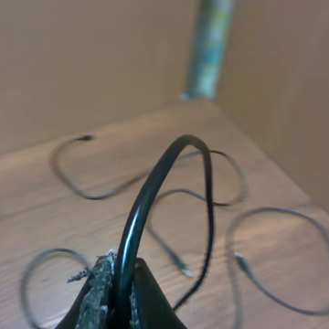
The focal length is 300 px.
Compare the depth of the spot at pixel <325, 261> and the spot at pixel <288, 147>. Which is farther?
spot at pixel <288, 147>
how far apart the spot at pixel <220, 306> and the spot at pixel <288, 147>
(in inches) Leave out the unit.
13.3
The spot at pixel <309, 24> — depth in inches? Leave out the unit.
19.9
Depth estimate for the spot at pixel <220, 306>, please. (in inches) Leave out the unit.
18.1
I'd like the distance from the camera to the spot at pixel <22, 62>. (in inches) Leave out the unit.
20.3
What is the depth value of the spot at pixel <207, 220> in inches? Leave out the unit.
22.0
